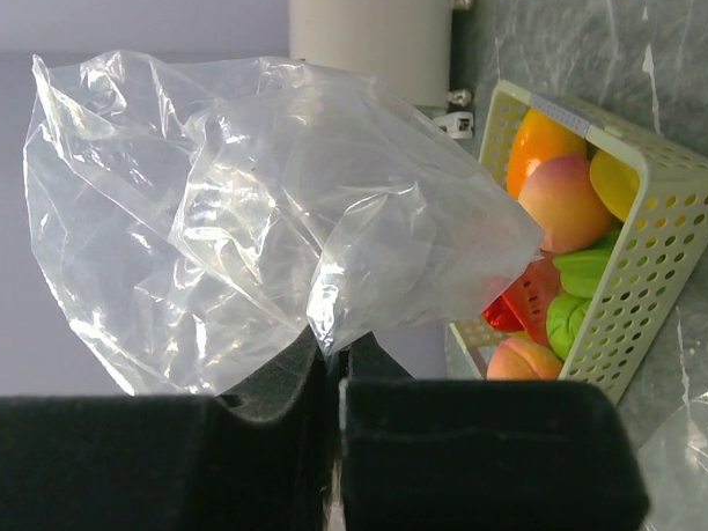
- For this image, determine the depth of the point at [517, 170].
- about 0.432 m
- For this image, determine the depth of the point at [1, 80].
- about 0.641 m
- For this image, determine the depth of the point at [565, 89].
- about 0.445 m
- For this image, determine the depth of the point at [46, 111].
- about 0.176 m
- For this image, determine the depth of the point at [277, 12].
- about 0.722 m
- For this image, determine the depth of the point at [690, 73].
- about 0.312 m
